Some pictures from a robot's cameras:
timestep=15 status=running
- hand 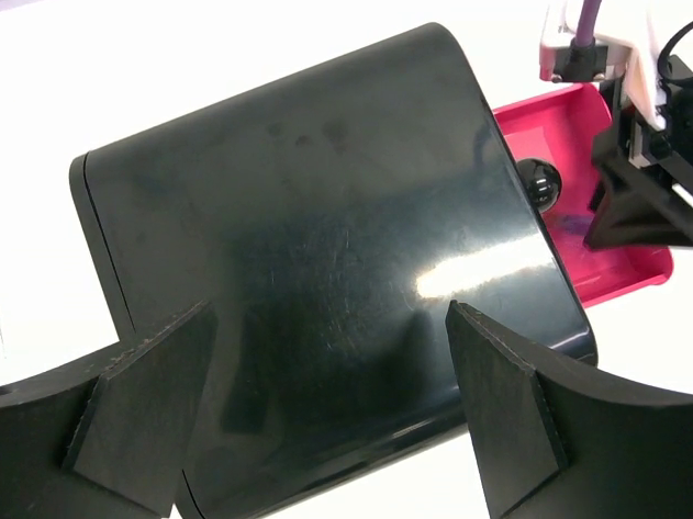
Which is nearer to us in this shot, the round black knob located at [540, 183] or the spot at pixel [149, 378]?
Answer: the spot at pixel [149, 378]
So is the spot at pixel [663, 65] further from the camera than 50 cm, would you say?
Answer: no
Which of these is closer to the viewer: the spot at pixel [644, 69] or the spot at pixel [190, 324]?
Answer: the spot at pixel [190, 324]
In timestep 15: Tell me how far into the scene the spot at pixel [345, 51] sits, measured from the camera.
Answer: 39.5 cm
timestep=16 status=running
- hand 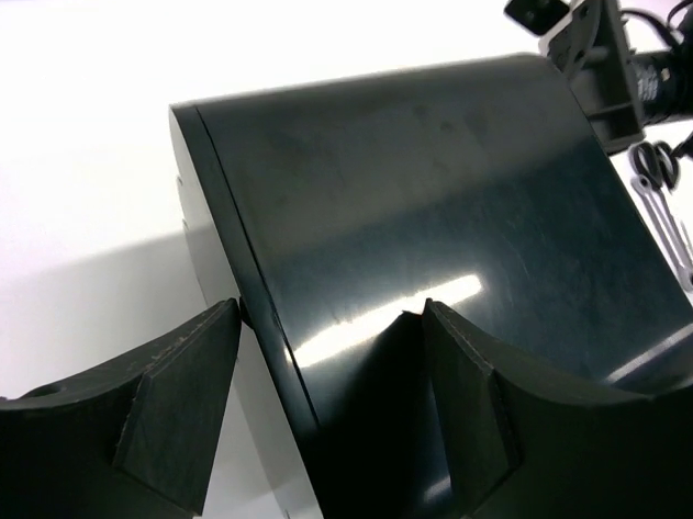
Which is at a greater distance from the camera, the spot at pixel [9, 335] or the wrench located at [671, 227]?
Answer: the wrench located at [671, 227]
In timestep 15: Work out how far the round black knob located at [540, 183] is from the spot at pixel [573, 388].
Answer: 16.1 cm
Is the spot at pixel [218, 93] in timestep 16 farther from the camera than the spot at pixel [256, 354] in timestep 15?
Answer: yes
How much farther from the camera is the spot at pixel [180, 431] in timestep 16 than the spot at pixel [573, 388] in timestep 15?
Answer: 2.6 cm
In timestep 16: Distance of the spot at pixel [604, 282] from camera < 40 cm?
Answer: yes
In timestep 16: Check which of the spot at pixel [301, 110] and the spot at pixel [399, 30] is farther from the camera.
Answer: the spot at pixel [399, 30]
